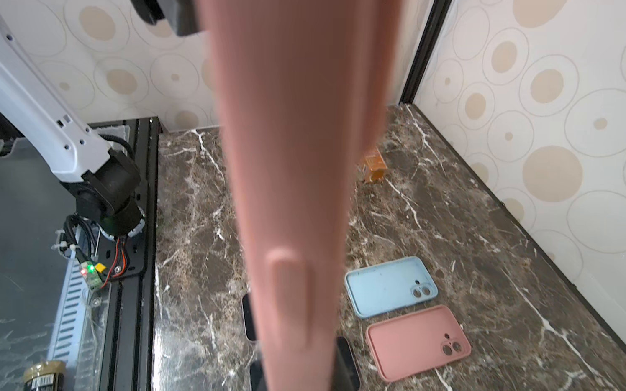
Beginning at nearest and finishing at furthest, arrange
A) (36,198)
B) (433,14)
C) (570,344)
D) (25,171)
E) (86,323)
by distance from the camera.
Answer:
1. (86,323)
2. (570,344)
3. (36,198)
4. (25,171)
5. (433,14)

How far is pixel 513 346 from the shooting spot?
17.58 inches

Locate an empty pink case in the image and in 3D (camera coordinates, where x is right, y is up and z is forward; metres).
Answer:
[419,343], at (0.162, -0.211, 0.431)

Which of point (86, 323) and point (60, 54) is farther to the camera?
point (60, 54)

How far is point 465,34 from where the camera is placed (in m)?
0.70

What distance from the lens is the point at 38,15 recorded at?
0.51 m

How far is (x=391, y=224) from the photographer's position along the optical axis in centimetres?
57.0

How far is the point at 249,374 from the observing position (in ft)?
1.24

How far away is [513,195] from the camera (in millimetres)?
646

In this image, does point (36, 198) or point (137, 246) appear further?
point (36, 198)

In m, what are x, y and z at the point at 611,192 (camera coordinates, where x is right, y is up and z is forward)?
(0.504, 0.004, 0.488)

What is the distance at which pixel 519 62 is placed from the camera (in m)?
0.59

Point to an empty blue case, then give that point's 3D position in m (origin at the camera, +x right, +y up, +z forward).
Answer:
(391, 286), at (0.133, -0.146, 0.483)

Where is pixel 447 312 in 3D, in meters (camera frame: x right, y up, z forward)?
(0.220, -0.180, 0.466)

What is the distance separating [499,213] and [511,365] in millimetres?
298

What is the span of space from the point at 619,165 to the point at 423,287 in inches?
14.41

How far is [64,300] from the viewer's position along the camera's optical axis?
0.41m

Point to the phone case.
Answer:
(296, 125)

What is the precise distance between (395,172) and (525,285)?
0.32 m

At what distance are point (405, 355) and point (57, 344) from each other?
1.615ft
